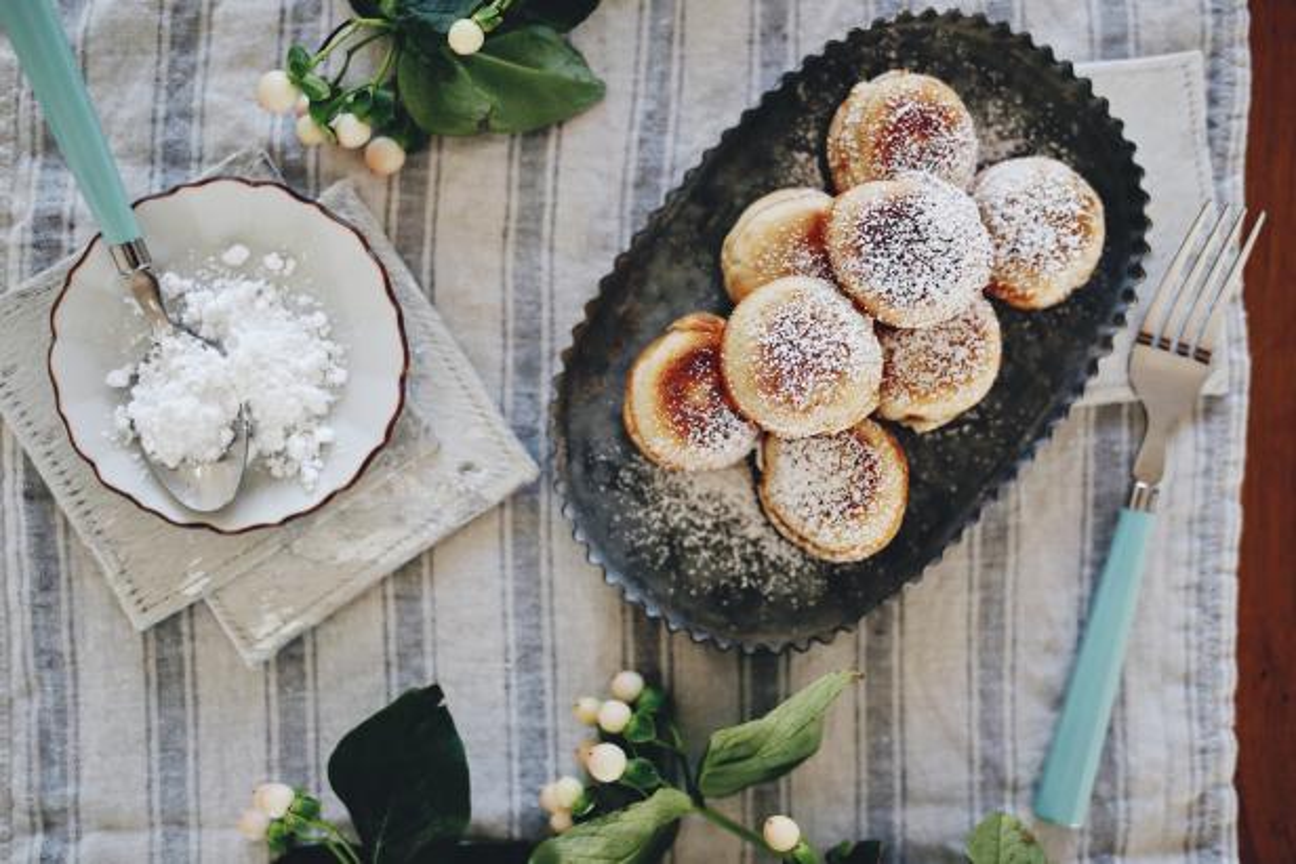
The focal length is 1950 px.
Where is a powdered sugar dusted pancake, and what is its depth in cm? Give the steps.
Pixel: (909, 249)
Edge pixels: (829, 215), (985, 284)
Apparent size = sqrt((985 - 829)**2 + (284 - 215)**2) = 171 px
Real size ~ 5.2 cm
Distance from the camera = focal length * real size / apparent size = 1950 * 5.2 / 171 = 59.3 cm
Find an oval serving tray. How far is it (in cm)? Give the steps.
Pixel: (949, 467)
Edge pixels: (628, 600), (1063, 64)
Apparent size = sqrt((1063 - 628)**2 + (600 - 64)**2) = 690 px
Real size ~ 22.3 cm
Distance from the camera = focal length * real size / apparent size = 1950 * 22.3 / 690 = 63.0 cm
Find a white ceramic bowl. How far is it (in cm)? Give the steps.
Pixel: (318, 274)
Edge pixels: (49, 366), (398, 316)
Apparent size = sqrt((398 - 49)**2 + (366 - 316)**2) = 353 px
Real size ~ 11.3 cm
Distance from the camera = focal length * real size / apparent size = 1950 * 11.3 / 353 = 62.4 cm
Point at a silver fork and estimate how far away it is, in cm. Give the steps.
Pixel: (1166, 406)
Edge pixels: (1057, 823), (1225, 209)
Apparent size = sqrt((1225 - 1057)**2 + (823 - 209)**2) = 637 px
Real size ~ 21.1 cm
Distance from the camera = focal length * real size / apparent size = 1950 * 21.1 / 637 = 64.6 cm
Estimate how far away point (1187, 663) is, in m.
0.659
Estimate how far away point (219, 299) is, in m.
0.619
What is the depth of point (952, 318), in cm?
61.3
